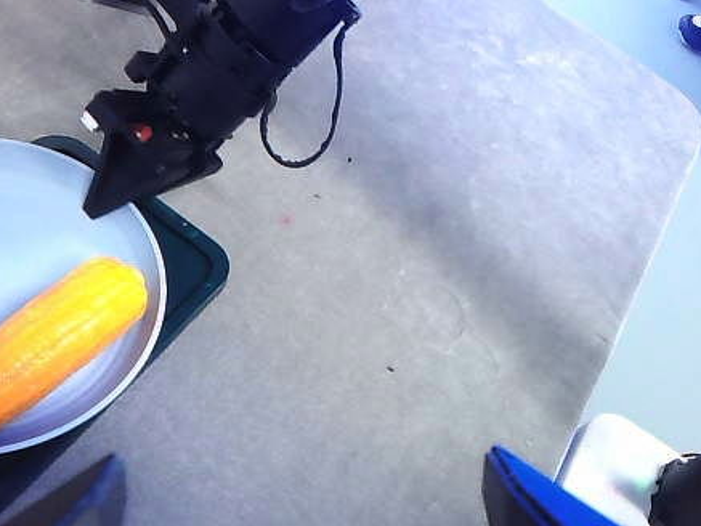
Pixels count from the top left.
The camera's distance to the orange-yellow corn at column 40, row 348 comes out to 0.380 metres.
distance from the point at column 382, row 84 to the point at column 618, row 178 is roughly 0.241 metres
The distance between the lens and the black tray at column 191, row 254 is 0.493 metres.
The estimated distance from the point at column 207, row 382 to the black tray at column 191, row 254 is 0.095 metres.
From the lens, the point at column 235, row 210 is about 0.535 metres away.
The point at column 618, row 178 is at a depth of 0.712 metres.
As the crow flies, the point at column 608, row 334 to the orange-yellow corn at column 40, row 348 is 0.422 metres.
As for the point at column 382, row 84 and the point at column 207, row 382, the farther away is the point at column 382, row 84.
